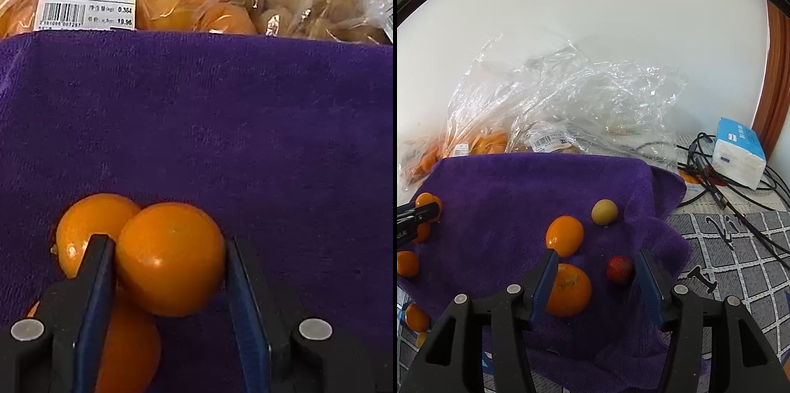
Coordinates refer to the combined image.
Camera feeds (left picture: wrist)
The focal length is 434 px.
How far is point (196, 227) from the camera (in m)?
0.106
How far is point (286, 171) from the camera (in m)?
0.181
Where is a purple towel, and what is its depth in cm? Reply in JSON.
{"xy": [317, 143], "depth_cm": 18.9}
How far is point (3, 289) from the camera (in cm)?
12.7
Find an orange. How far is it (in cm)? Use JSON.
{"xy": [169, 269], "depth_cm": 9.9}
